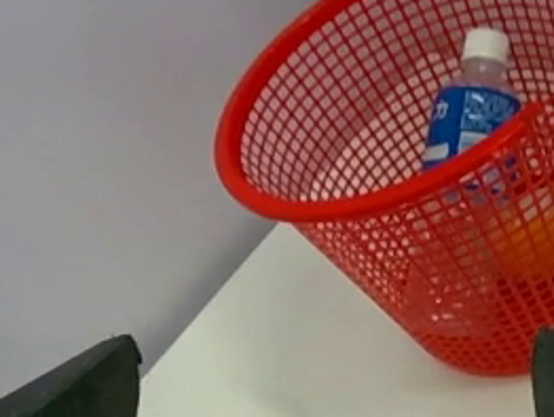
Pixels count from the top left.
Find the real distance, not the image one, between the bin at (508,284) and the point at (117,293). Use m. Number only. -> 0.405
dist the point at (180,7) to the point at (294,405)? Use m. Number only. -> 0.352
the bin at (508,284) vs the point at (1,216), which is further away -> point at (1,216)
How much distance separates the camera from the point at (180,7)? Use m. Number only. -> 0.740
